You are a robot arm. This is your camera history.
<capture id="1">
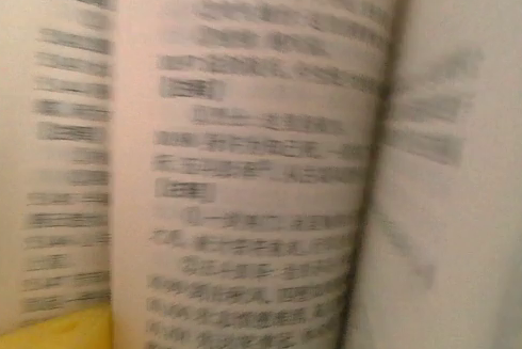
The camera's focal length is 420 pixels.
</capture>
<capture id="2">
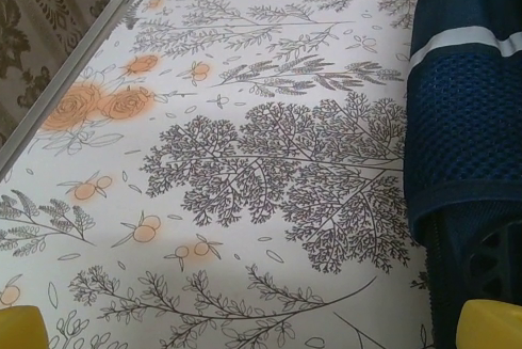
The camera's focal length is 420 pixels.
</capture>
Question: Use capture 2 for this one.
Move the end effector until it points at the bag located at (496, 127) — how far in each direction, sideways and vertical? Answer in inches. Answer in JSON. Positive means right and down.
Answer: {"right_in": 3.3, "down_in": -1.0}

